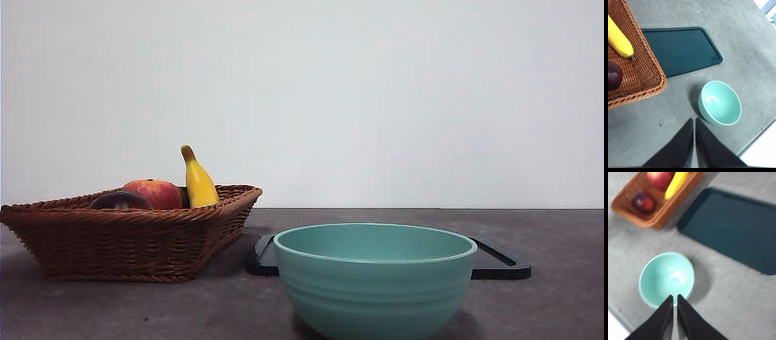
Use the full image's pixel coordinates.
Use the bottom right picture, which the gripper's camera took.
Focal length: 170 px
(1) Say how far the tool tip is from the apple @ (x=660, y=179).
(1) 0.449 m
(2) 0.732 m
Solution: (1) 0.449 m
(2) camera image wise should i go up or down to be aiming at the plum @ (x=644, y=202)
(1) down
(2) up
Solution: (2) up
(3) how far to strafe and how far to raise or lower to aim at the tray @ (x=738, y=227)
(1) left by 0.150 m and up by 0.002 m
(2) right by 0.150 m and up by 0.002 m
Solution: (2) right by 0.150 m and up by 0.002 m
